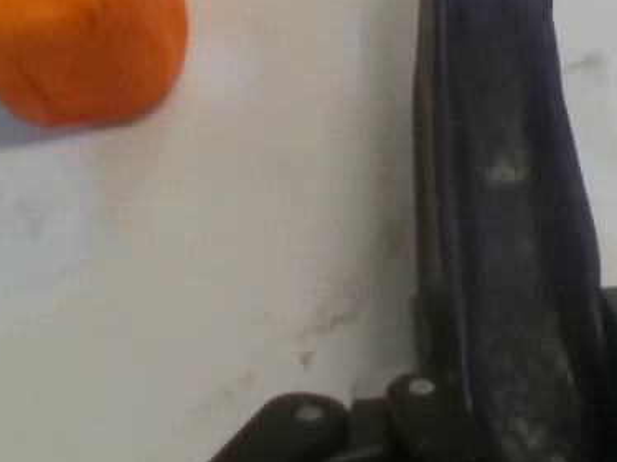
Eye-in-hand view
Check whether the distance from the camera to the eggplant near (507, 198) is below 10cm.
no
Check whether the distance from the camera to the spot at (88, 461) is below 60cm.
yes
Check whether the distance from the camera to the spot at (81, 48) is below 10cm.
no
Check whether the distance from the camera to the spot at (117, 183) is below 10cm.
no
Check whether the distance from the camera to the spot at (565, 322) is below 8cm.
no
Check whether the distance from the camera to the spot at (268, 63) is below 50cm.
yes
